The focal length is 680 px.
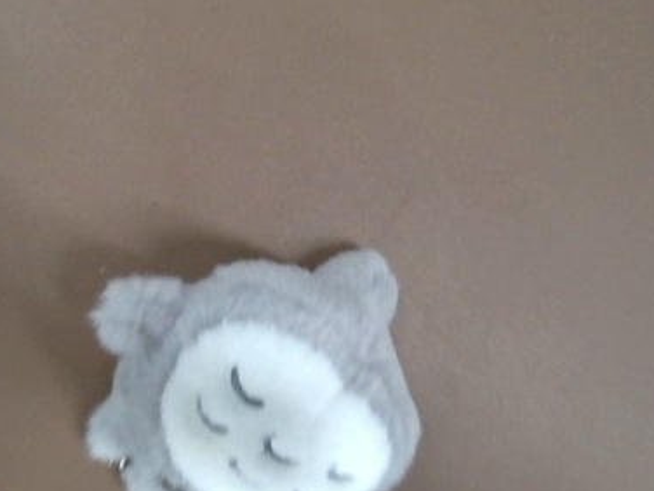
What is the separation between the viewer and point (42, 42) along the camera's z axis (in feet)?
0.688

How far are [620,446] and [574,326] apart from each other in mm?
57

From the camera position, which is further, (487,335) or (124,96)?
(487,335)

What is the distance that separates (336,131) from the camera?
0.787 ft

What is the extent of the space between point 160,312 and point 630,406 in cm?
20.2

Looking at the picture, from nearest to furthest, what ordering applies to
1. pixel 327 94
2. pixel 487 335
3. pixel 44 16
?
pixel 44 16 → pixel 327 94 → pixel 487 335

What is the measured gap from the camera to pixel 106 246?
0.221m

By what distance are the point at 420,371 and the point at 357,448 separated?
3.37 inches

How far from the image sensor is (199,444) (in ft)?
0.554

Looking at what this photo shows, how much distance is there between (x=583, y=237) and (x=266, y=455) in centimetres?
16.3

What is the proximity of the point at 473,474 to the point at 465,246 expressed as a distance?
9.1cm

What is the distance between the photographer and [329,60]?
23.7 cm

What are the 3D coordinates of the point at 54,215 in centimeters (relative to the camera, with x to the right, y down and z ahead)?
(-9.0, -1.0, 21.5)

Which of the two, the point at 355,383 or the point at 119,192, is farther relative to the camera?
the point at 119,192

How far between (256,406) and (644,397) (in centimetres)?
19.1

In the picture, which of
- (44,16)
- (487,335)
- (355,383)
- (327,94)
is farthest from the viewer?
(487,335)

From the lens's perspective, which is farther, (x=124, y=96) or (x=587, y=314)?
(x=587, y=314)

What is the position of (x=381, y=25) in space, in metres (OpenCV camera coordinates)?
(0.018, -0.076, 0.241)

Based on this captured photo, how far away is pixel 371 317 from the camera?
22.0 cm

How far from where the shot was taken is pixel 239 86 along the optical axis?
9.01 inches

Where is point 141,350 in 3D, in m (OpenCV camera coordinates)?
(-0.053, 0.030, 0.186)

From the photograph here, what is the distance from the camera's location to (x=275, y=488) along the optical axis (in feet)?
0.562

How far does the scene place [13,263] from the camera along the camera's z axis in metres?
0.212
